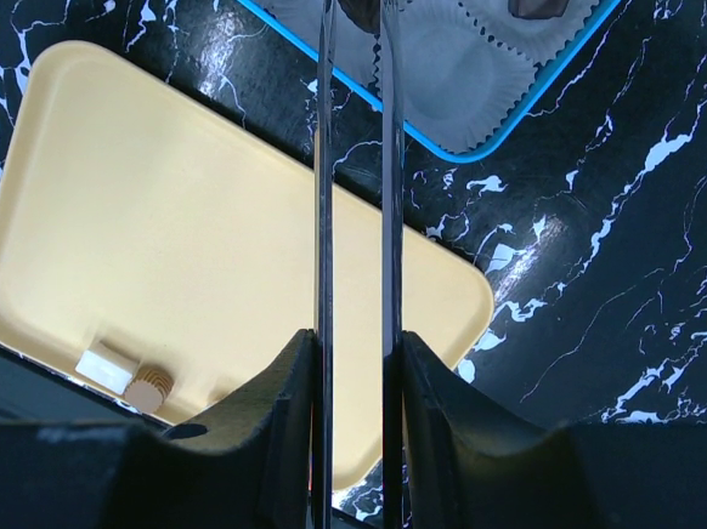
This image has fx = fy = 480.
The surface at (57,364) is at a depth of 34.1 centimeters.
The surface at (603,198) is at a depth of 28.5 centimeters.
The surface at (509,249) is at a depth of 30.0 centimeters.
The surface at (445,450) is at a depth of 6.5 centimeters.
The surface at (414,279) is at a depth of 30.7 centimeters.
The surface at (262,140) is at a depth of 28.5 centimeters.
